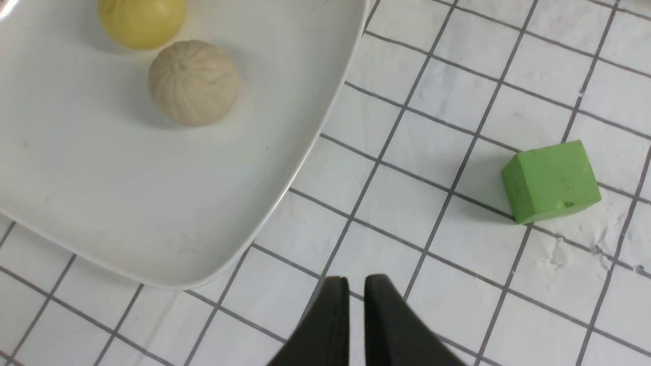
Camera distance of the point at x=309, y=267 in centimeters? Tell me briefly.
26.9 centimeters.
Camera distance of the point at x=314, y=31 in centimeters? Tell me briefly.
30.1 centimeters.
Camera distance of the point at x=11, y=202 in centimeters? Tell me briefly.
28.2 centimeters.
Camera distance of the point at x=449, y=230 in centimeters? Tell me briefly.
26.9 centimeters.
Camera distance of the point at x=54, y=269 in centimeters? Tell me briefly.
28.0 centimeters.
